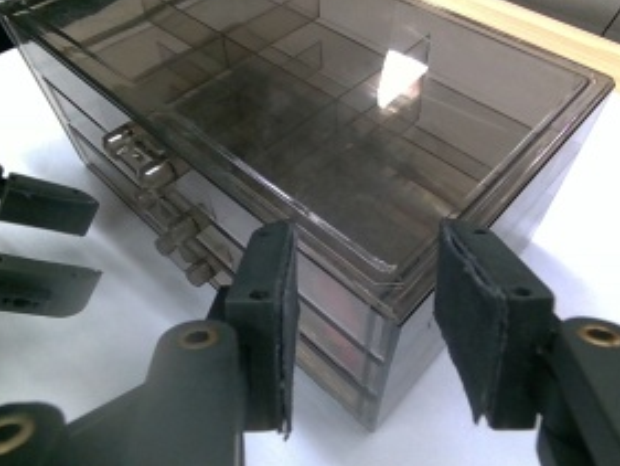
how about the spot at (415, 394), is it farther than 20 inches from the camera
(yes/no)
No.
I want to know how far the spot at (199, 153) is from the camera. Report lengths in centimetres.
15.6 centimetres.
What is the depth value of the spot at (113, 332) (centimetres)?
23.4 centimetres.
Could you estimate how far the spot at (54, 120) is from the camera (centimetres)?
33.3 centimetres.
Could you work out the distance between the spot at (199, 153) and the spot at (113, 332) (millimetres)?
122 millimetres.
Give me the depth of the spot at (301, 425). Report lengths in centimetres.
20.3 centimetres.
